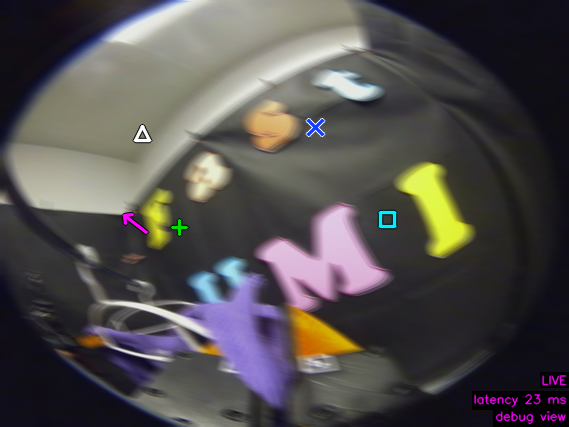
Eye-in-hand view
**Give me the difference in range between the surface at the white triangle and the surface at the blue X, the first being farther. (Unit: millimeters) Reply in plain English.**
Looks like 964 mm.

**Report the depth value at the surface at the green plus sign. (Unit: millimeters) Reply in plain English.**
810 mm, roughly.

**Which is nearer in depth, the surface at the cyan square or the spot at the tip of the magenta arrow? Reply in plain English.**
Should be the surface at the cyan square.

